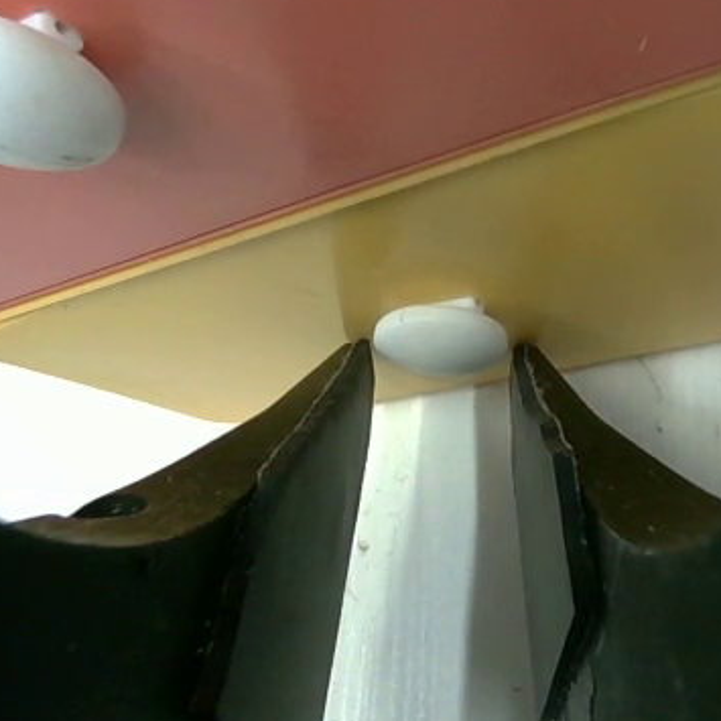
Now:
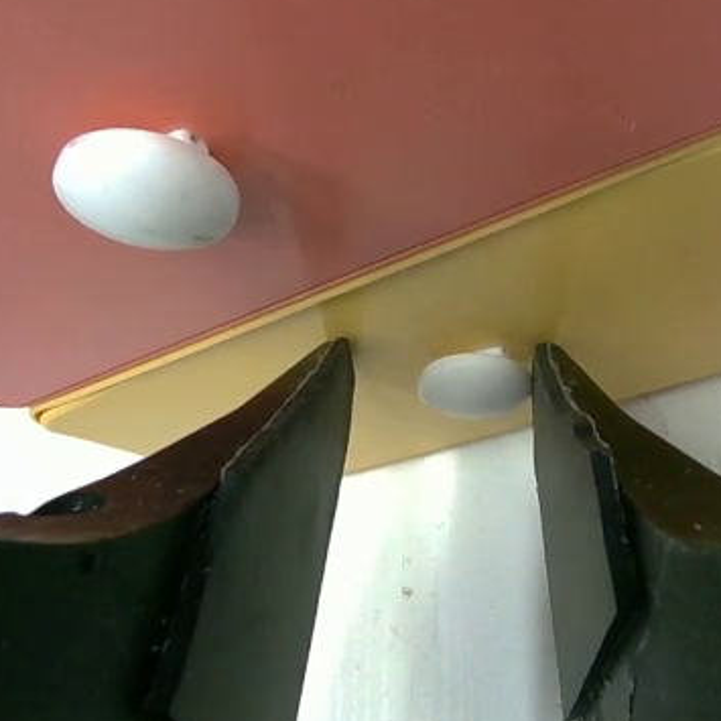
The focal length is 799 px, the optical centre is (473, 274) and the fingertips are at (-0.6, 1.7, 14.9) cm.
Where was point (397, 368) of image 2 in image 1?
[352, 313]
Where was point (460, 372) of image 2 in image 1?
[427, 327]
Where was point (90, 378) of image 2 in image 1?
[1, 305]
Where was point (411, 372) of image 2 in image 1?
[368, 318]
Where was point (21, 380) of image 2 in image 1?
out of view
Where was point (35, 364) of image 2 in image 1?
out of view
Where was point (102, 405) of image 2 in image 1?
[24, 331]
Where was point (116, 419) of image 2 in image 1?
[41, 346]
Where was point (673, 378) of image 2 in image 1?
[672, 341]
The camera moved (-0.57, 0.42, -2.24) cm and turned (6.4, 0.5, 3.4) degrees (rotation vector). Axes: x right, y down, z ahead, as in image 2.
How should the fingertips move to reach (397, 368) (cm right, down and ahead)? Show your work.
In image 1: (352, 313)
Lens distortion: small
With the camera's turn undone = (352, 313) rotated by (-6.4, -0.5, -3.4) degrees = (349, 411)
Parallax in x = 349 - 397 = -48 px
Pixels from centre = 349 - 473 = -124 px
Depth = (focal length * move right - pixels from centre * move ahead) / parallax = (799 * (-0.57) - (-124) * (-2.24)) / (-48) = (-455.43 - 277.76) / (-48) = -733.19 / (-48) = 15.3 cm
Right of the camera = (x - centre x) * depth / focal length = (397 - 473) * 15.3 / 799 = -1.5 cm
Down from the camera = (y - centre y) * depth / focal length = (368 - 274) * 15.3 / 799 = 1.8 cm
From the fingertips = (right, down, depth) - fingertips = (-1.5, 1.8, 15.3) - (-0.6, 1.7, 14.9) = (-0.9, 0.1, 0.4) cm
Between the fingers? yes
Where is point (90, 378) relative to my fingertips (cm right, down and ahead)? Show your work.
In image 1: (1, 305)
Lens distortion: small
With the camera's turn undone = (1, 305) rotated by (-6.4, -0.5, -3.4) degrees = (-9, 424)
Parallax in x = -9 - 90 = -99 px
Pixels from centre = -9 - 473 = -482 px
Depth = (focal length * move right - pixels from centre * move ahead) / parallax = (799 * (-0.57) - (-482) * (-2.24)) / (-99) = (-455.43 - 1079.68) / (-99) = -1535.11 / (-99) = 15.5 cm
Right of the camera = (x - centre x) * depth / focal length = (90 - 473) * 15.5 / 799 = -7.4 cm
Down from the camera = (y - centre y) * depth / focal length = (378 - 274) * 15.5 / 799 = 2.0 cm
From the fingertips = (right, down, depth) - fingertips = (-7.4, 2.0, 15.5) - (-0.6, 1.7, 14.9) = (-6.8, 0.3, 0.6) cm
Between the fingers? no
